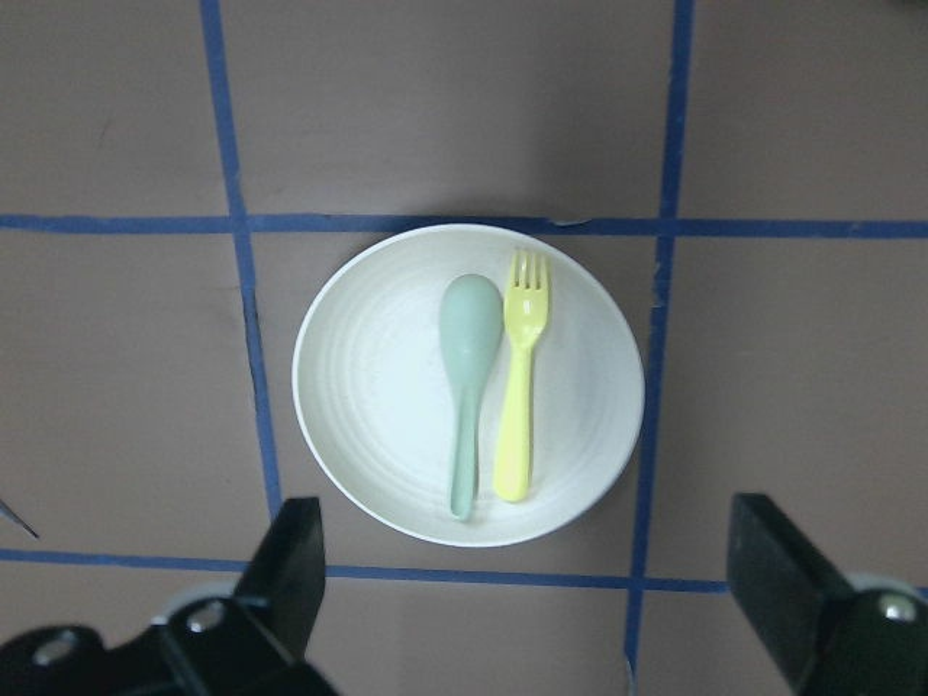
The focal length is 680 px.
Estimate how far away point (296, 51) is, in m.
0.355
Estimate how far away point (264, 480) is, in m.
0.444
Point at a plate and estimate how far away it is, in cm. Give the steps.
Position in the image: (371, 398)
Endpoints: (292, 385), (643, 385)
Size in pixels = 643 - 292 = 351 px
Real size: about 20.0 cm
Depth = focal length * real size / size in pixels = 680 * 20.0 / 351 = 38.7 cm
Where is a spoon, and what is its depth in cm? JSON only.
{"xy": [471, 305], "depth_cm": 38.5}
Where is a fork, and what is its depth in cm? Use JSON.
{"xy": [529, 276], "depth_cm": 37.7}
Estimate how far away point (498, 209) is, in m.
0.377
